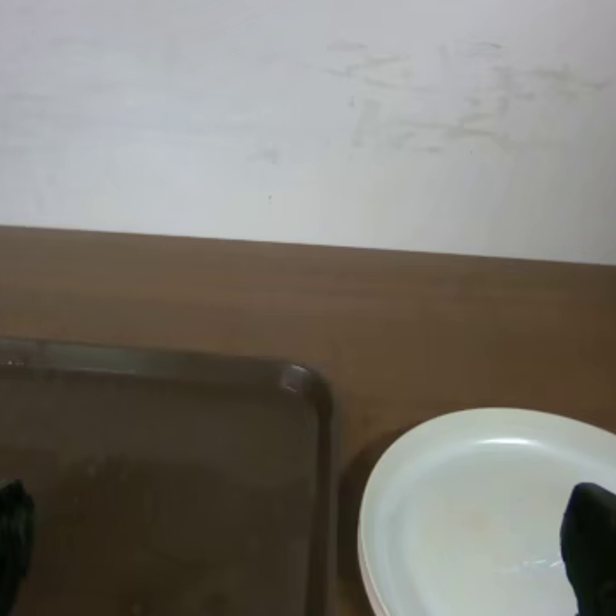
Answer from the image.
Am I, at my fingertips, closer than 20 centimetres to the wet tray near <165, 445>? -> No
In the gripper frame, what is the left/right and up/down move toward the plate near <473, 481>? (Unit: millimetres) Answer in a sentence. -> The sideways and vertical offset from the gripper's axis to the plate near <473, 481> is 101 millimetres right and 151 millimetres down.
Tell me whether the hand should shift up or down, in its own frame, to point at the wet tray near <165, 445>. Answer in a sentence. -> In the tool frame, pointing straight at the wet tray near <165, 445> requires the gripper to move down.
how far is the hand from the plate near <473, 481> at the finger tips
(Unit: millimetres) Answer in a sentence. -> The straight-line distance between the gripper tips and the plate near <473, 481> is 252 millimetres.
